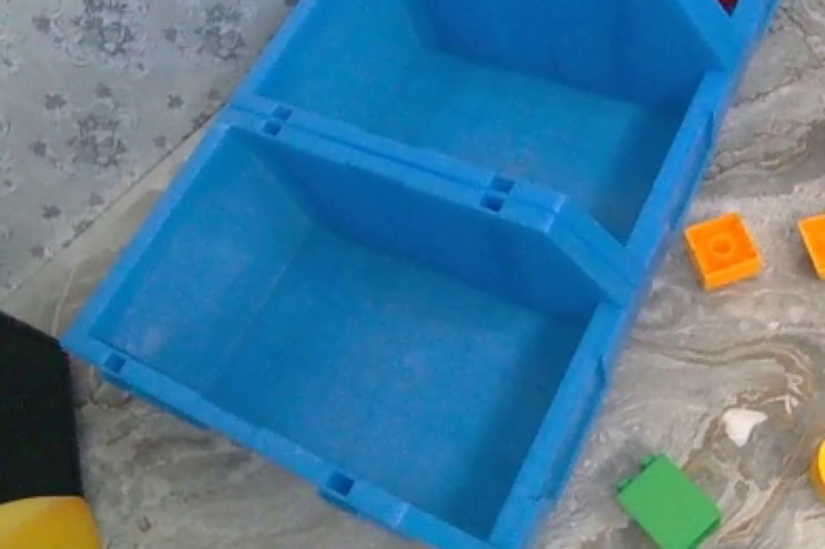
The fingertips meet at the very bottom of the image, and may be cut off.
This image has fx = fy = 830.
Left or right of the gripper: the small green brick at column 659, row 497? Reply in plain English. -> Right, judging by the image.
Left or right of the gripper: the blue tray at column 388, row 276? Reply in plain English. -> Left, judging by the image.
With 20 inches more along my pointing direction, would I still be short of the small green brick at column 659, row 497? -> no
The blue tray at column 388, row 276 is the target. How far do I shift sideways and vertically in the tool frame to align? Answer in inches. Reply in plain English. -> Move the gripper 2.8 inches to the left and 6.8 inches down.
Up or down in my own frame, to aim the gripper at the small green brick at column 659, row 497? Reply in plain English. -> You'd move down.
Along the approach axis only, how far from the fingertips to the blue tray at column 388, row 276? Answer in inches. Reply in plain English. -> 14.9 inches.
